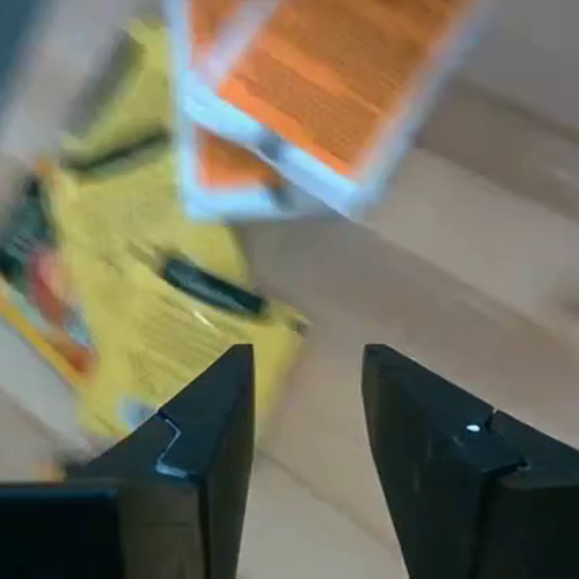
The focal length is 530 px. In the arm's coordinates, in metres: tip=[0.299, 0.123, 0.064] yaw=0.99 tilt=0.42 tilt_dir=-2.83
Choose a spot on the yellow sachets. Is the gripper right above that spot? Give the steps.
Yellow sachets: pixel (159, 320)
Going straight down, the gripper lands at: (370, 319)
Gap right in the picture ~ -0.070 m
Gap up in the picture ~ -0.002 m
Picture right, in the arm's axes = (cos(yaw), sin(yaw)) = (cos(0.99), sin(0.99)) = (0.549, 0.836)
Picture up, in the arm's axes = (-sin(yaw), cos(yaw)) = (-0.836, 0.549)
Move = gap right * picture right + gap up * picture up = -0.070 * (0.549, 0.836) + (-0.002) * (-0.836, 0.549) = (-0.037, -0.060) m
Target = tip + move = (0.299, 0.123) + (-0.037, -0.060) = (0.262, 0.063) m
Length of the move = sqrt((-0.037)**2 + (-0.060)**2) = 0.070 m
Lined up (within 0.02 m)? 0.070 >= 0.02, so no
